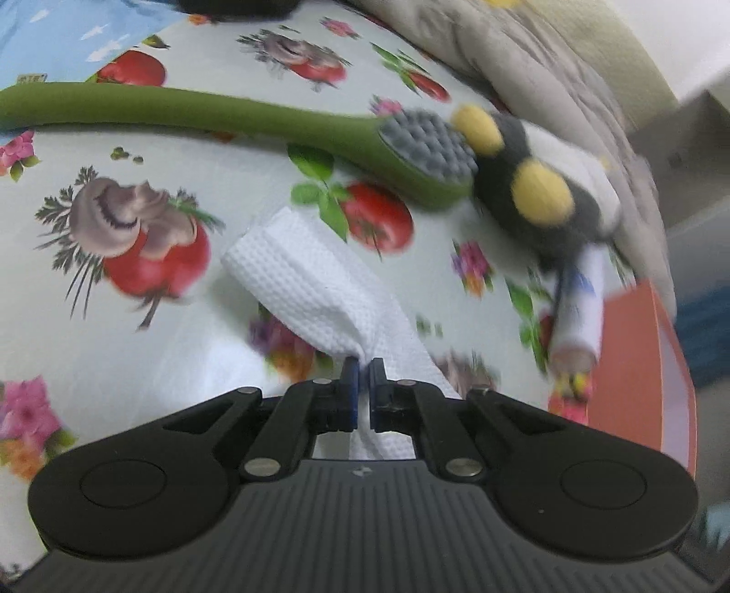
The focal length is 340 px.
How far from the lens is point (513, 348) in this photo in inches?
12.02

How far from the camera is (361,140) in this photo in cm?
25.7

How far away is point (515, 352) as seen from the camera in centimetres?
30.5

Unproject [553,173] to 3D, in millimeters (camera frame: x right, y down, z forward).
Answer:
(163, -99, 251)

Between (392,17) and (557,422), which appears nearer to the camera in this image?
(557,422)

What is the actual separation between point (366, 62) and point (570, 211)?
29.7cm

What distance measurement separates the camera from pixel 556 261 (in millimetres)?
371

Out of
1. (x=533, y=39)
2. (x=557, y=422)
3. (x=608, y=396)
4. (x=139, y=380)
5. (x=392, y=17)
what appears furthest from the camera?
(x=533, y=39)

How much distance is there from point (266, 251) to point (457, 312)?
180 millimetres

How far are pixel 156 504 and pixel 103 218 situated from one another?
188 millimetres

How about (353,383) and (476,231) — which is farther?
(476,231)

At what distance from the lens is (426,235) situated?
0.295m

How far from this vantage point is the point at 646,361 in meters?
0.258

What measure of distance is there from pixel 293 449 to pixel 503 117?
1.197 feet

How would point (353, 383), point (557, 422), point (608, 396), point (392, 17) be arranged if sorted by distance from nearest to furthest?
1. point (557, 422)
2. point (353, 383)
3. point (608, 396)
4. point (392, 17)

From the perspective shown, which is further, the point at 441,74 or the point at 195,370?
the point at 441,74

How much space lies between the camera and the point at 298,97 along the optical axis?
278 mm

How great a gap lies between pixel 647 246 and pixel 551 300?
0.505m

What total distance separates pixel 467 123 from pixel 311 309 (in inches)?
9.89

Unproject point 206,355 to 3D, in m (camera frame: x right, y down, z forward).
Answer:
(-0.086, 0.037, 0.171)

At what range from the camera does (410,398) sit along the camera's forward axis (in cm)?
10.1

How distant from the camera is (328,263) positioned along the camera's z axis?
0.547 feet

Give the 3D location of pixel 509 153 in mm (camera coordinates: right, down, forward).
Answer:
(143, -133, 299)
